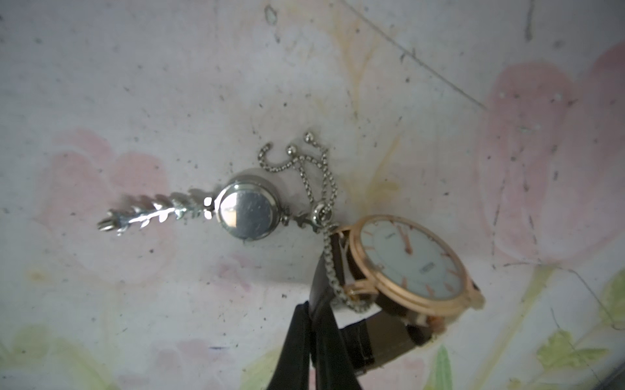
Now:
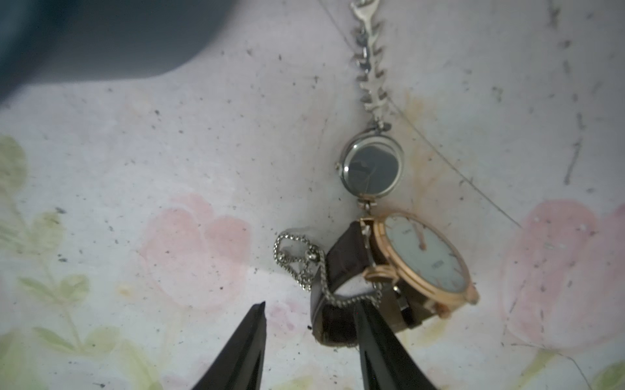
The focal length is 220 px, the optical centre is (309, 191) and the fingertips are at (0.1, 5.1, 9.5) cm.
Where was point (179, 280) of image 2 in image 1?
[99, 250]
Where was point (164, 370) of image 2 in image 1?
[116, 367]
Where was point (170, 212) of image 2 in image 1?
[59, 158]
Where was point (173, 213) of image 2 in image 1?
[64, 159]
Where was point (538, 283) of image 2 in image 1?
[519, 180]
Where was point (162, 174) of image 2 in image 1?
[35, 107]
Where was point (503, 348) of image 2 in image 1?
[495, 272]
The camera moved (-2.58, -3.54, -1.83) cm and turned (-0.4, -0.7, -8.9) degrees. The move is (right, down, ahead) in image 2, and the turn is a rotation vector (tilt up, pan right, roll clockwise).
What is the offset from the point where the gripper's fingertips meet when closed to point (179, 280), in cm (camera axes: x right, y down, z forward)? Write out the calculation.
In image 1: (99, 250)
Lens distortion: small
Without the rotation = (99, 250) rotated by (0.4, 0.7, 8.9) degrees = (98, 215)
Shift in x = 98 − 179 = -81 px
Pixels from centre = 98 − 309 = -211 px
Depth = (focal length × move right − pixels from centre × move ahead) ÷ shift = (220 × (-2.58) − (-211) × (-1.83)) ÷ (-81) = (-567.6 − 386.13) ÷ (-81) = -953.73 ÷ (-81) = 11.8 cm
Right of the camera ≈ -7.0 cm
Down from the camera ≈ 4.5 cm
Offset = (right, down, depth) − fingertips = (-7.0, 4.5, 11.8) − (0.1, 5.1, 9.5) = (-7.1, -0.6, 2.3) cm
If I closed now, would that point be between the fingertips? no
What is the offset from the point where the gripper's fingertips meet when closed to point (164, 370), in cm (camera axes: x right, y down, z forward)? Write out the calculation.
In image 1: (116, 367)
Lens distortion: small
Without the rotation = (116, 367) rotated by (0.4, 0.7, 8.9) degrees = (97, 331)
Shift in x = 97 − 164 = -67 px
Pixels from centre = 97 − 309 = -212 px
Depth = (focal length × move right − pixels from centre × move ahead) ÷ shift = (220 × (-2.58) − (-212) × (-1.83)) ÷ (-67) = (-567.6 − 387.96) ÷ (-67) = -955.56 ÷ (-67) = 14.3 cm
Right of the camera ≈ -9.5 cm
Down from the camera ≈ 10.9 cm
Offset = (right, down, depth) − fingertips = (-9.5, 10.9, 14.3) − (0.1, 5.1, 9.5) = (-9.6, 5.8, 4.8) cm
If I closed now, would that point be between the fingertips? no
